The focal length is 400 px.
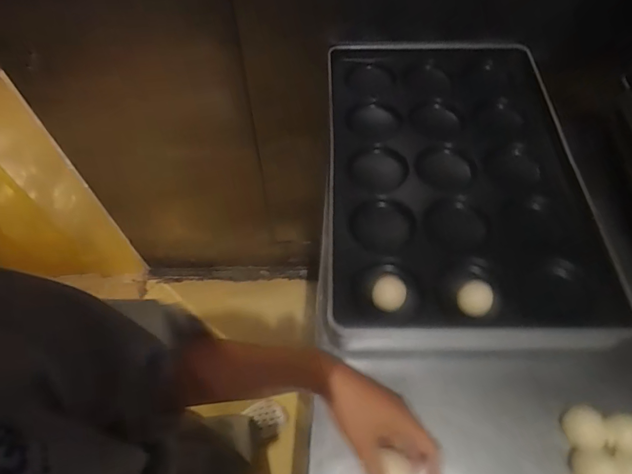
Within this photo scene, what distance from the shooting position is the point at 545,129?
0.653 m

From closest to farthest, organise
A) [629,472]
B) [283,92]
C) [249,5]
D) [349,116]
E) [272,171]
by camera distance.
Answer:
[629,472]
[349,116]
[249,5]
[283,92]
[272,171]

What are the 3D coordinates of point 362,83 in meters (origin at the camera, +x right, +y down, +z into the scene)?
(0.090, -0.295, 0.784)

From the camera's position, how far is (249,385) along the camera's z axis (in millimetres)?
387

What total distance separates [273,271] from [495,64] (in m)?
1.073

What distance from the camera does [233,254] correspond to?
1.549 meters

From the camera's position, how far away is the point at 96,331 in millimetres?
296

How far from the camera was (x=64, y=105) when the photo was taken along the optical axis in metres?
1.223

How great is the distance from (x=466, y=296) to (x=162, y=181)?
46.12 inches

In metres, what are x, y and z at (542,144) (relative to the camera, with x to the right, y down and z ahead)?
(0.363, -0.147, 0.648)

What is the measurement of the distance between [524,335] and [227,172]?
3.594 feet

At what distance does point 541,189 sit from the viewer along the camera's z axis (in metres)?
0.623

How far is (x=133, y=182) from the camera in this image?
1413 mm

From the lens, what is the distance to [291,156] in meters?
1.328

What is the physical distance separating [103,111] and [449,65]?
38.43 inches

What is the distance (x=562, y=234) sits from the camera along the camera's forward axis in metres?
0.576

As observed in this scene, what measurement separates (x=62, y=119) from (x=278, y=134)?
25.29 inches

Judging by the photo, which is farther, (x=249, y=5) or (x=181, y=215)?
(x=181, y=215)

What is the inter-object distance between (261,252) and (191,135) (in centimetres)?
50.1

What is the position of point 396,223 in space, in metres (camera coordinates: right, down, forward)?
(0.123, -0.020, 0.612)

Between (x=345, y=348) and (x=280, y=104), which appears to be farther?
(x=280, y=104)

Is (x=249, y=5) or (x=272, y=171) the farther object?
(x=272, y=171)

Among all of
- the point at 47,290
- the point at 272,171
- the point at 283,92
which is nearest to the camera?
the point at 47,290
